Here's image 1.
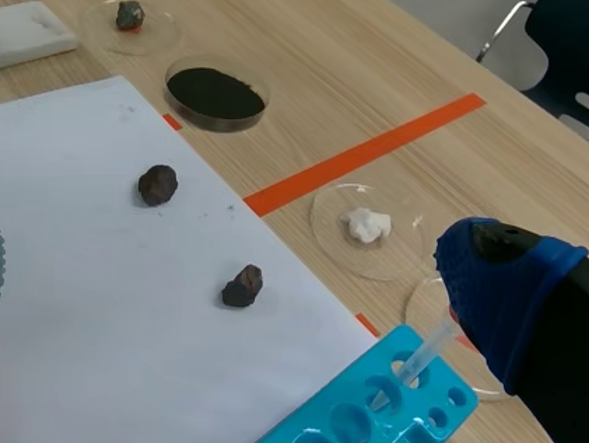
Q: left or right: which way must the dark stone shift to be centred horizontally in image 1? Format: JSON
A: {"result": "right"}
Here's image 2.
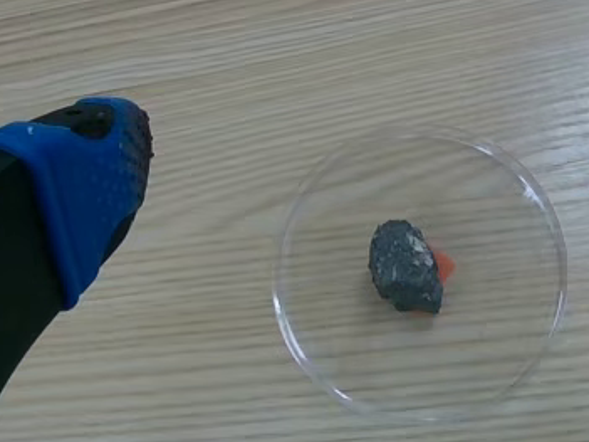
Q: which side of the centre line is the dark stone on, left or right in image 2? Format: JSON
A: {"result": "right"}
